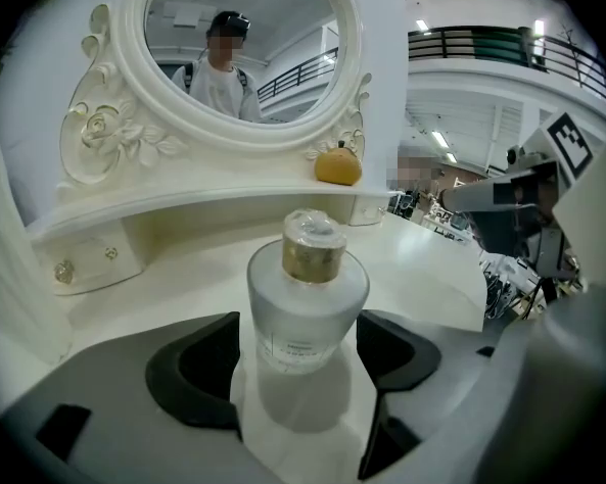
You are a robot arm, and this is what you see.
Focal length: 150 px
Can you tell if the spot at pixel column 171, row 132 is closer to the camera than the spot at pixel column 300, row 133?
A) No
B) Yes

B

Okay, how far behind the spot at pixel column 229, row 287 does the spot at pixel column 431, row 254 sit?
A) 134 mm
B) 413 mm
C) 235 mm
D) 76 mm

A

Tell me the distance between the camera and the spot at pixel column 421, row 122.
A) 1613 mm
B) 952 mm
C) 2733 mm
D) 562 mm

C

